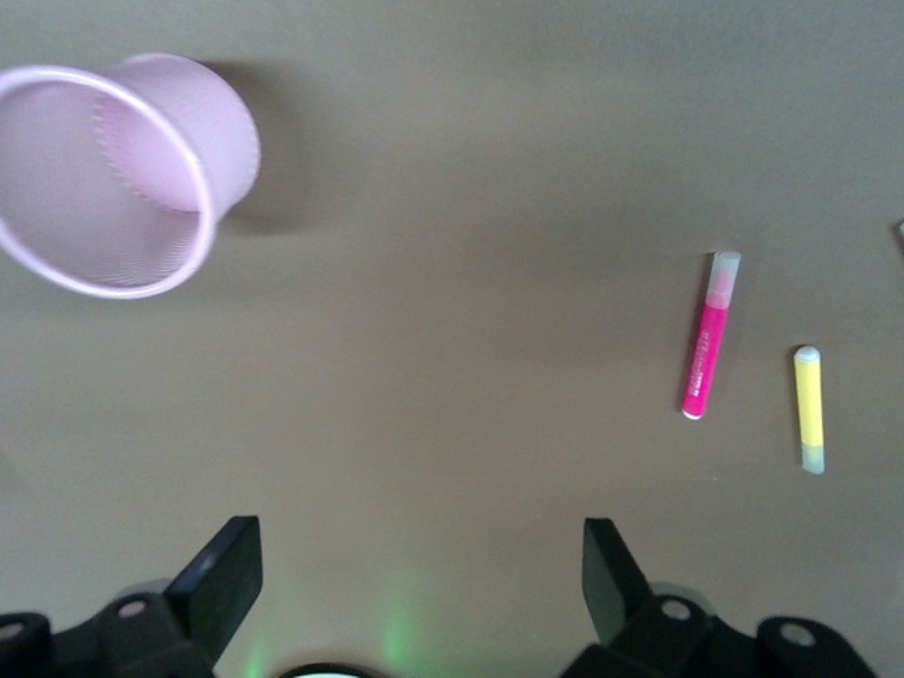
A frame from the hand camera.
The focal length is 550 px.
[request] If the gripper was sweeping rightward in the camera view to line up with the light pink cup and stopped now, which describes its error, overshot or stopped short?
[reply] overshot
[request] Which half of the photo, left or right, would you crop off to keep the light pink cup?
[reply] right
